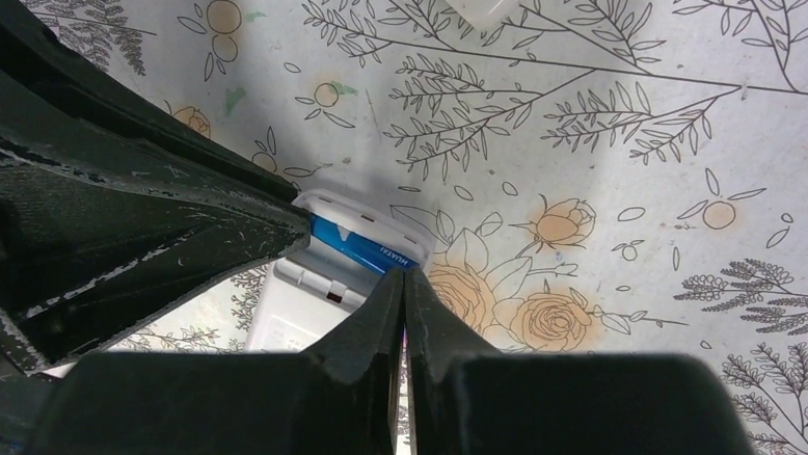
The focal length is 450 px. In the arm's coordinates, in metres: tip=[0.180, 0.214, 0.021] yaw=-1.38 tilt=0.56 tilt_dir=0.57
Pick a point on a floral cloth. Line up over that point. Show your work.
Floral cloth: pixel (601, 138)
Where the gripper would land: (411, 262)
Offset right in the image ≈ 0.060 m
Offset up in the image ≈ 0.045 m
Image right, in the arm's axes = (cos(yaw), sin(yaw)) = (cos(-1.38), sin(-1.38)) = (0.190, -0.982)
Image up, in the arm's axes = (-sin(yaw), cos(yaw)) = (0.982, 0.190)
Move = offset right × image right + offset up × image up = 0.060 × (0.190, -0.982) + 0.045 × (0.982, 0.190) = (0.056, -0.050) m
Goal = tip + move = (0.180, 0.214) + (0.056, -0.050) = (0.236, 0.164) m
Distance to move = √(0.056² + (-0.050)²) = 0.075 m
Lined up before the move (within 0.02 m)? 0.075 ≥ 0.02, so no
